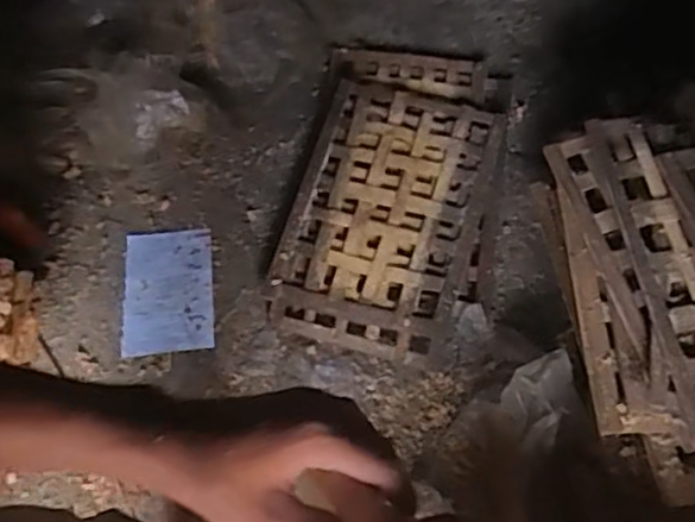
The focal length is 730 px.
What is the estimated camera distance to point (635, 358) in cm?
110.7

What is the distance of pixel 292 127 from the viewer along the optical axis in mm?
1590

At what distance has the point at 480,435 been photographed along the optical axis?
1.28 m

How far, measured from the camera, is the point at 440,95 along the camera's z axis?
1593mm

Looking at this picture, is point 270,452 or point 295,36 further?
point 295,36

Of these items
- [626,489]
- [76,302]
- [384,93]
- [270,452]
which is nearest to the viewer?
[270,452]

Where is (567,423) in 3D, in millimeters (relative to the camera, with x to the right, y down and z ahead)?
(371, 275, 1233)

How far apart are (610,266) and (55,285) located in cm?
103.5

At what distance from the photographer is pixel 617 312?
1.16 m

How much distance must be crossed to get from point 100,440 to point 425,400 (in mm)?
1031

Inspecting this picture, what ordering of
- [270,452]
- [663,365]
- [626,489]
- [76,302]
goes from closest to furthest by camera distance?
[270,452]
[663,365]
[626,489]
[76,302]

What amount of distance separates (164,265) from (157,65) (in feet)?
1.50

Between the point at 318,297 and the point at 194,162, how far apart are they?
430mm

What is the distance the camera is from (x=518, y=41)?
173.1cm

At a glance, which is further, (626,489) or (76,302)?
(76,302)

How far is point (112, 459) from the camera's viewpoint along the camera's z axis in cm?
37.0

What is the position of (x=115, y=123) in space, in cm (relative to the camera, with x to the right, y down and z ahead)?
(-47.5, -28.2, 150.9)

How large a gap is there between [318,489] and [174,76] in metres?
1.36

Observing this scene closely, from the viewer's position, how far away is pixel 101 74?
158.5 cm

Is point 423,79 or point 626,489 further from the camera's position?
point 423,79

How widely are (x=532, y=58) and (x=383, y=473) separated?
152.2 centimetres

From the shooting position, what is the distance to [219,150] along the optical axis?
157.7cm

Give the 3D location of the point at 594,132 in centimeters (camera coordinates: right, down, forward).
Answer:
(43.2, -22.4, 127.4)
